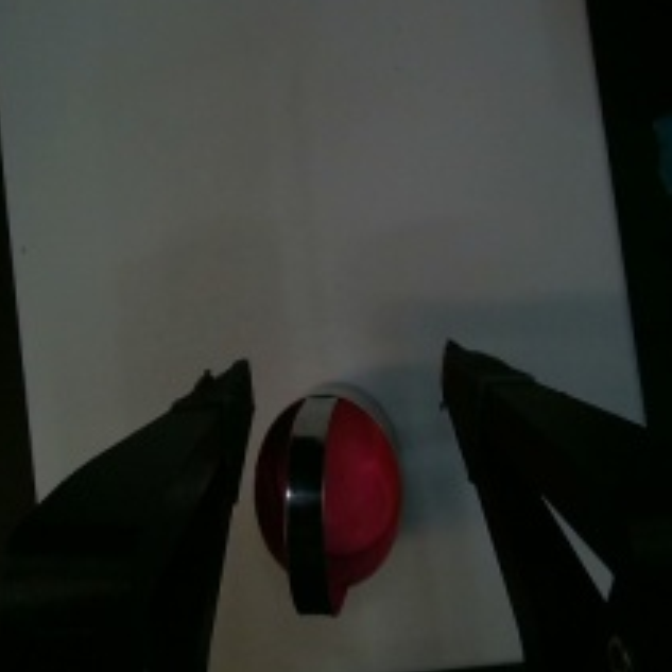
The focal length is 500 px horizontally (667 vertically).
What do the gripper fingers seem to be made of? Probably black plastic
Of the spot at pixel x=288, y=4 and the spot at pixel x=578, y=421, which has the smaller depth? The spot at pixel x=578, y=421
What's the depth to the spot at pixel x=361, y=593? Approximately 19.3 centimetres
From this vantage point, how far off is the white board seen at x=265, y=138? Approximately 19.8 centimetres
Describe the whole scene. A dimly lit, pale flat surface fills most of the view, with dark areas along its edges. Two black gripper fingers reach in from the lower left and lower right. Between them is a rounded red object with a dark, shiny strip running across it.
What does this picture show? It shows a robot gripper's open black fingers on either side of a small red, rounded object on a pale surface.
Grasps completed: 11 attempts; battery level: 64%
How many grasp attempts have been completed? 11 grasp attempts have been completed.
